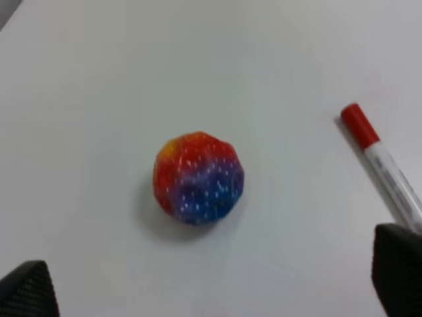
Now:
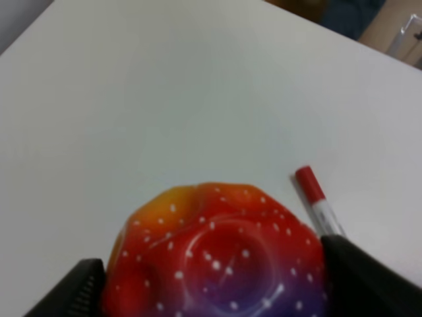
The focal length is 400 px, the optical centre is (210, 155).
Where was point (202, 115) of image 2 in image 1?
[229, 63]
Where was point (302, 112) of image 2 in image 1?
[344, 47]
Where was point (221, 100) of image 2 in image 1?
[249, 45]
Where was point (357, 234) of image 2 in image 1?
[421, 177]
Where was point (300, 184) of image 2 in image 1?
[347, 127]
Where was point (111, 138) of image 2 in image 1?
[132, 99]
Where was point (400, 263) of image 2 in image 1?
out of view
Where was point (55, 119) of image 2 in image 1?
[72, 85]
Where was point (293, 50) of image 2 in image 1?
out of view
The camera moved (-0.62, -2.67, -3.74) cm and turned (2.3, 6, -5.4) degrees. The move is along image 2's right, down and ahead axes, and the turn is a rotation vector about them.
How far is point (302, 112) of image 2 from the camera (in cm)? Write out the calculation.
In image 1: (344, 47)
Lens distortion: small
Corrected for the turn = (344, 47) rotated by (-2.3, -6, 5.4) degrees = (306, 78)
Shift in y = 78 - 112 = -34 px
Pixels from centre = 78 - 155 = -77 px
Depth = (focal length * move down - pixels from centre * move ahead) / shift = (400 * (-2.67) - (-77) * (-3.74)) / (-34) = (-1068 - 287.98) / (-34) = -1355.98 / (-34) = 39.9 cm
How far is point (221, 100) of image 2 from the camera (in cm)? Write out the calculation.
In image 1: (249, 45)
Lens distortion: small
Corrected for the turn = (249, 45) rotated by (-2.3, -6, 5.4) degrees = (216, 65)
Shift in y = 65 - 100 = -35 px
Pixels from centre = 65 - 155 = -90 px
Depth = (focal length * move down - pixels from centre * move ahead) / shift = (400 * (-2.67) - (-90) * (-3.74)) / (-35) = (-1068 - 336.6) / (-35) = -1404.6 / (-35) = 40.1 cm
